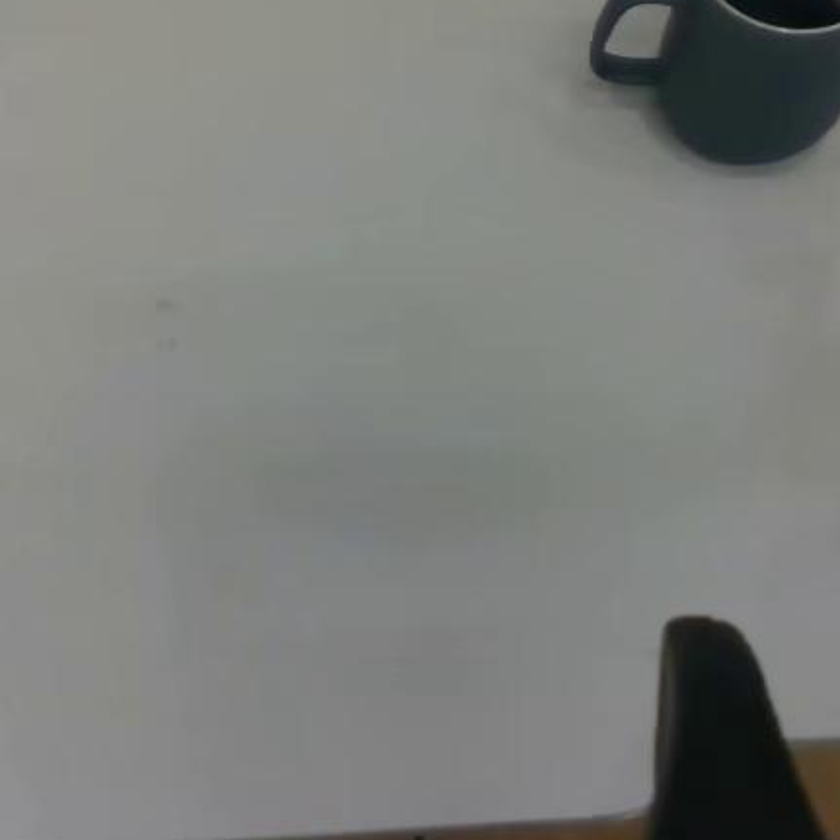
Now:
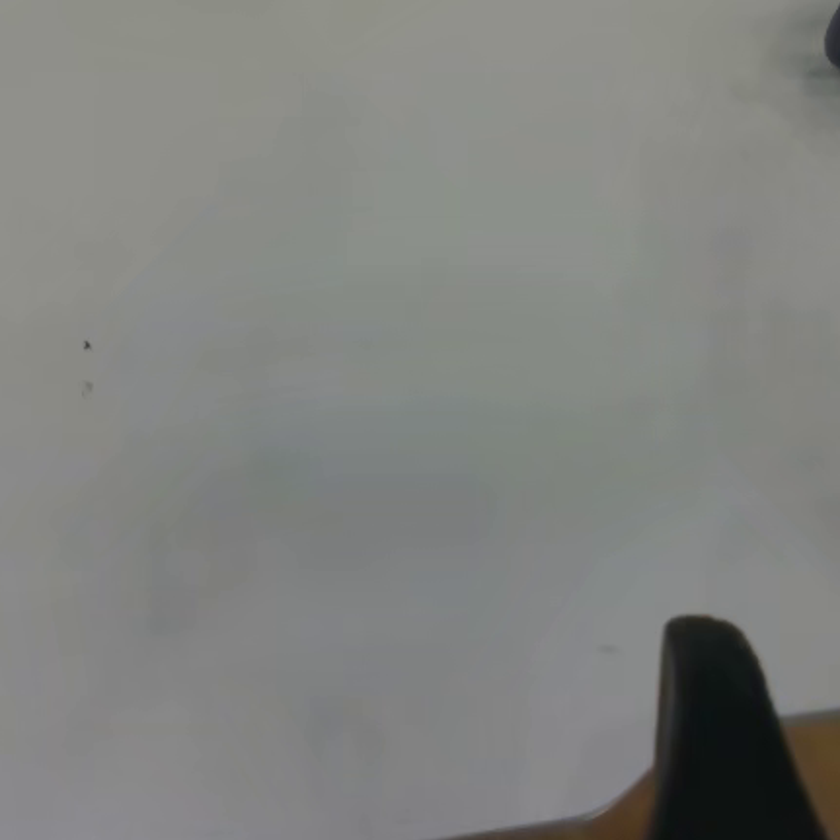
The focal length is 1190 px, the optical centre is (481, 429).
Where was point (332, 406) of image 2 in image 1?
[399, 387]
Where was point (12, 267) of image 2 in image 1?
[97, 221]
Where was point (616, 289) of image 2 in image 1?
[691, 298]
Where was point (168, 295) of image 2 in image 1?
[247, 262]
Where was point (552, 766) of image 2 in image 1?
[588, 765]
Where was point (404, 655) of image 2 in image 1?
[450, 640]
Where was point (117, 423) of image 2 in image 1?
[187, 384]
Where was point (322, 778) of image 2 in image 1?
[360, 752]
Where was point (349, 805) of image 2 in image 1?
[384, 782]
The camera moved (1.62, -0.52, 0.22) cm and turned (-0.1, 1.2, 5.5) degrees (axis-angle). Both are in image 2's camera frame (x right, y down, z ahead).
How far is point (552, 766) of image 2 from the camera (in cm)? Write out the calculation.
Match in image 1: (588, 765)
Lens distortion: small
Without the rotation = (588, 765) rotated by (0.1, -1.2, -5.5) degrees = (594, 752)
Disparity in x = 594 - 552 = 42 px
Pixels from centre = 594 - 481 = 113 px
Depth = (focal length * move right - pixels from centre * move ahead) / disparity = (1190 * 1.62 - 113 * 0.22) / 42 = (1927.8 - 24.86) / 42 = 1902.94 / 42 = 45.3 cm
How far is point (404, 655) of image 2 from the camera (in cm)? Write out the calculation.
Match in image 1: (450, 640)
Lens distortion: small
Without the rotation = (450, 640) rotated by (0.1, -1.2, -5.5) degrees = (445, 641)
Disparity in x = 445 - 404 = 41 px
Pixels from centre = 445 - 481 = -36 px
Depth = (focal length * move right - pixels from centre * move ahead) / disparity = (1190 * 1.62 - (-36) * 0.22) / 41 = (1927.8 - (-7.92)) / 41 = 1935.72 / 41 = 47.2 cm
